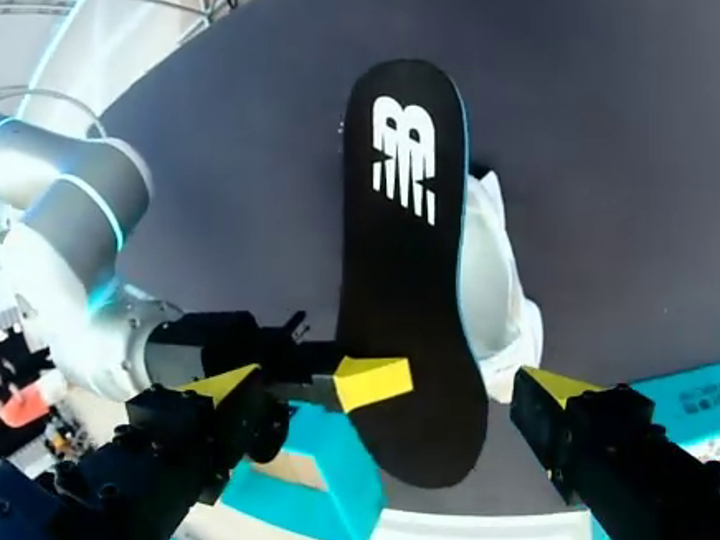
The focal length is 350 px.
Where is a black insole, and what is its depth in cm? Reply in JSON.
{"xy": [403, 124], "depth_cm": 15.4}
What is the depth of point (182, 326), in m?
0.21
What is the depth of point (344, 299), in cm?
17.9
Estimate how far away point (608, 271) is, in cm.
36.2
